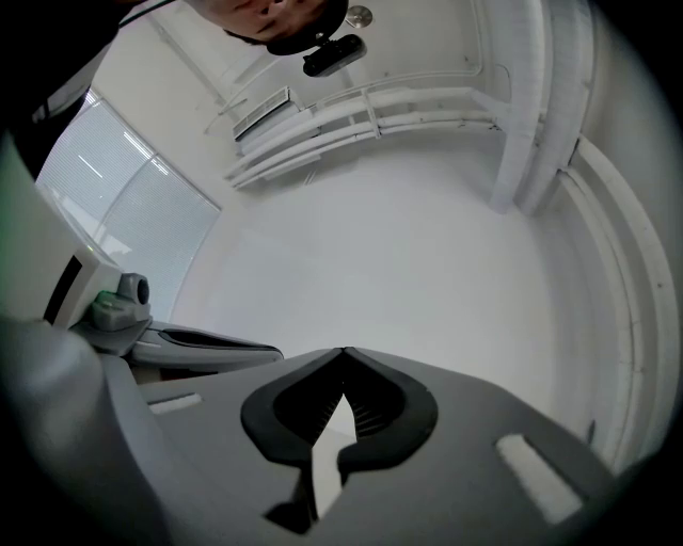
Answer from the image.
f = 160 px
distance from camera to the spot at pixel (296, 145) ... 1.35m
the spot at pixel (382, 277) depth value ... 0.87m
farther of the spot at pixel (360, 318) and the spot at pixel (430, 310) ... the spot at pixel (360, 318)
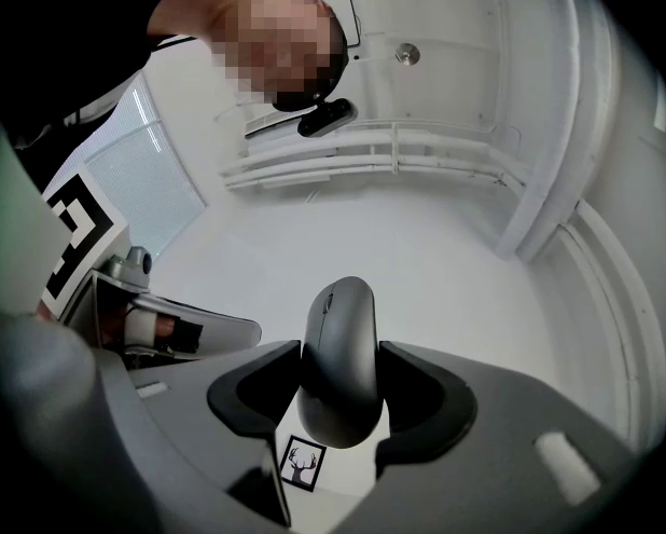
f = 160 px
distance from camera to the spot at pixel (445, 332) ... 0.65m
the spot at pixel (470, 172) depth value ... 1.00m
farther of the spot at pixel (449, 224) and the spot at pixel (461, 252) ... the spot at pixel (449, 224)
